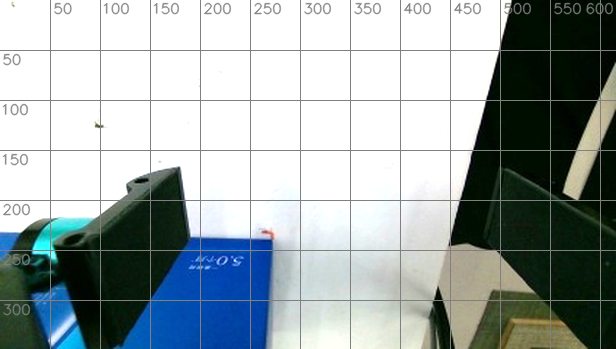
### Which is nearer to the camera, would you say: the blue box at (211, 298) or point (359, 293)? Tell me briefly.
The closer one is the blue box at (211, 298).

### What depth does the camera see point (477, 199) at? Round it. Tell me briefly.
It's roughly 0.29 metres from the lens.

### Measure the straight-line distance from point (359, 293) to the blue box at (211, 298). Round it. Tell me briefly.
It's about 0.13 metres.

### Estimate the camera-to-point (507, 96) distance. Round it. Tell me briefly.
Point (507, 96) sits about 0.26 metres away.

